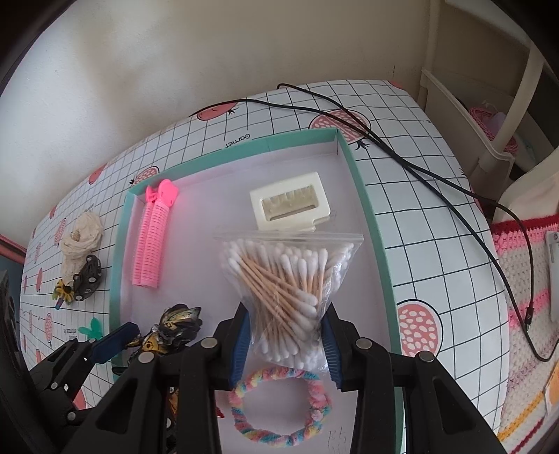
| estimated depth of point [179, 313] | 0.148 m |
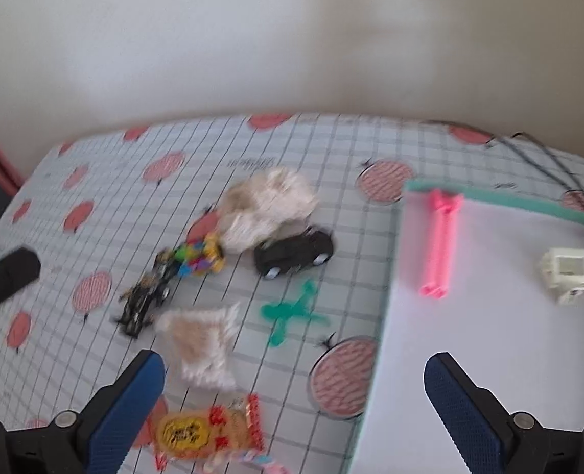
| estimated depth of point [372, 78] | 0.419 m |
